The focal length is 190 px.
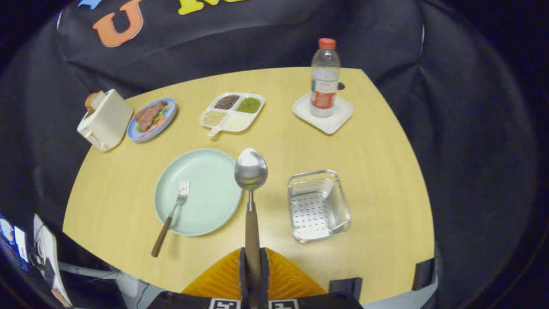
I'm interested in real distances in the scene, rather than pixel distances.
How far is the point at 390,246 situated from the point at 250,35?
2.941ft

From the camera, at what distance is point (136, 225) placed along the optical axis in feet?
1.026

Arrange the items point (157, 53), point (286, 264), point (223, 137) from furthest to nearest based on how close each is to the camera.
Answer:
1. point (157, 53)
2. point (223, 137)
3. point (286, 264)

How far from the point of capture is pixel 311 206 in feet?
1.027

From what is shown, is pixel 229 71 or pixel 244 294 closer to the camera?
pixel 244 294

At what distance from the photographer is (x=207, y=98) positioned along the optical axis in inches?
22.67

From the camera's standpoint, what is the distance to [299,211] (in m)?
0.308

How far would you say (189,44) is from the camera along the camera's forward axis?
614 mm

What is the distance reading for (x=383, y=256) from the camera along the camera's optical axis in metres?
0.245

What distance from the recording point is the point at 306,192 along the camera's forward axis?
1.064 feet

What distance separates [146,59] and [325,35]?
828 mm

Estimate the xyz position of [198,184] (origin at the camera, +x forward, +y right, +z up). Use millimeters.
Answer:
(368, -159, -72)

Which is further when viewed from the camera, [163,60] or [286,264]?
[163,60]

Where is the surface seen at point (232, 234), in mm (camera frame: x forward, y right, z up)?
(303, -75, -165)

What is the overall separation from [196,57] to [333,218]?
0.870 m

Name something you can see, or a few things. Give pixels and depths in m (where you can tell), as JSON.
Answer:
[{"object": "white coaster", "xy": [331, 124], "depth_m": 0.432}, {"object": "spoon", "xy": [251, 172]}, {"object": "fork", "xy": [171, 214], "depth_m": 0.305}, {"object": "water bottle", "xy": [325, 78]}, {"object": "round wooden table", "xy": [383, 164], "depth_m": 0.364}, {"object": "metal cutlery holder", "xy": [318, 205], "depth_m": 0.313}]

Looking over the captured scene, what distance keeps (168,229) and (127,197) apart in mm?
199

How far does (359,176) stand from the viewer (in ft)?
1.159
